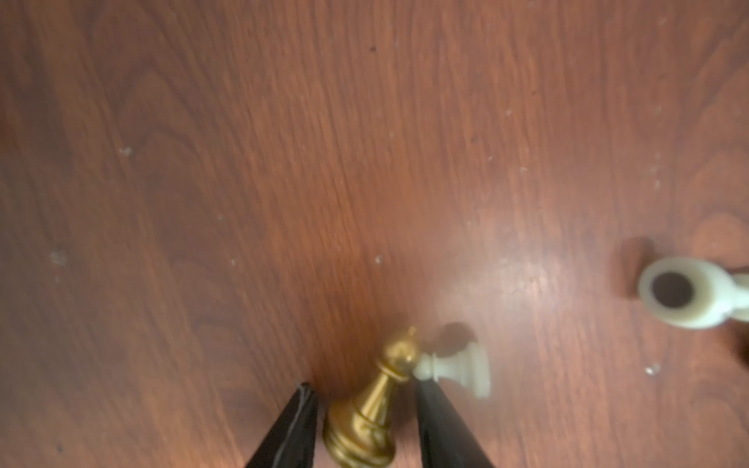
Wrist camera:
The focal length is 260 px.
(1) Find the left/right offset of the pawn relative to the tips of the gripper. (in millimeters)
Solution: 32 millimetres right
(2) Work out how far the gripper fingertips are from the bishop. (in millimeters)
Solution: 8 millimetres
(3) How far ahead, along the approach direction, is the pawn from the gripper fingers (millimeters)?
Solution: 6 millimetres
